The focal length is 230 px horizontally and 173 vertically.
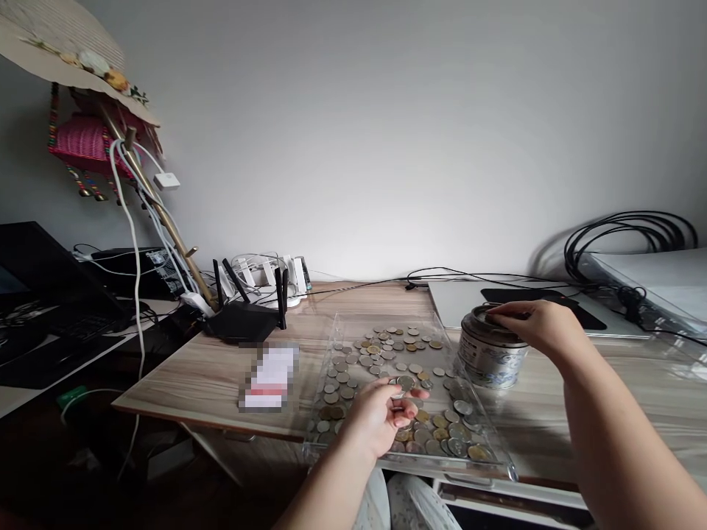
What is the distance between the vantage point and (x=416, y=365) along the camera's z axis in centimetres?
45.0

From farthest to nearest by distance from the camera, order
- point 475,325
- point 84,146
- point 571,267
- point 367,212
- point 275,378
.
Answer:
point 367,212, point 571,267, point 84,146, point 275,378, point 475,325

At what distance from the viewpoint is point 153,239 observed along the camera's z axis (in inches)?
34.33

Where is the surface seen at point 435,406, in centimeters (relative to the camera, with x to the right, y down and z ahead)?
(12.4, 29.2, 37.1)

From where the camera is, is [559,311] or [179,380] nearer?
[559,311]

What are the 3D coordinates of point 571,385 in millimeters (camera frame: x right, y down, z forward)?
(238, 176, 278)

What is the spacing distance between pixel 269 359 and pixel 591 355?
505mm

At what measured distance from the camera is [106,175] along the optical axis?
0.614 metres

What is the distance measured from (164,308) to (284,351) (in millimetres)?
678

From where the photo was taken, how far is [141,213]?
0.796 meters

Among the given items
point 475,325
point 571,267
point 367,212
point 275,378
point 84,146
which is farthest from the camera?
point 367,212

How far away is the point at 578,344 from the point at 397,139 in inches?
53.54

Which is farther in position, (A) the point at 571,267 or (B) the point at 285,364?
(A) the point at 571,267

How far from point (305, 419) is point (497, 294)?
0.625 meters

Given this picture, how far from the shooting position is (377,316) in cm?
62.9

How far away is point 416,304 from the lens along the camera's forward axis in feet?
2.268

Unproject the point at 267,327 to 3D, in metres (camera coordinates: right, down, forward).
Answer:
(-0.218, 0.208, 0.561)

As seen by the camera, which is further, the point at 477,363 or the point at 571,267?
the point at 571,267

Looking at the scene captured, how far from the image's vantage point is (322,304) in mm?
752

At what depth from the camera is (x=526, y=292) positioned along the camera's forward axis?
0.687 m

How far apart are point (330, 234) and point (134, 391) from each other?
1.053 m

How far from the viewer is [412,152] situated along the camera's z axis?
1.241 m

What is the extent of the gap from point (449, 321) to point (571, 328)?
0.290m
